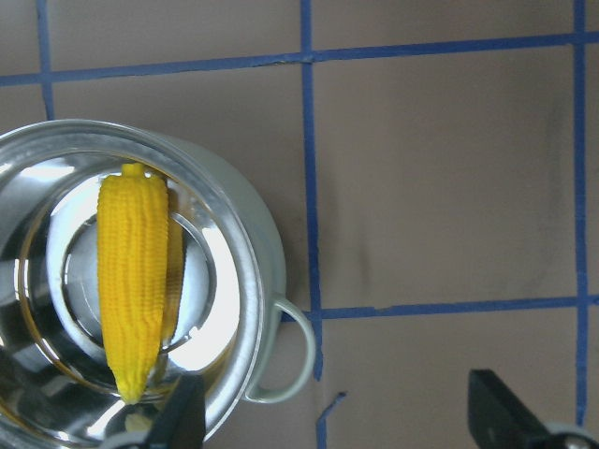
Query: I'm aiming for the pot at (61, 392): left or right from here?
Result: Left, I think.
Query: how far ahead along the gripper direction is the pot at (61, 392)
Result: Approximately 180mm.
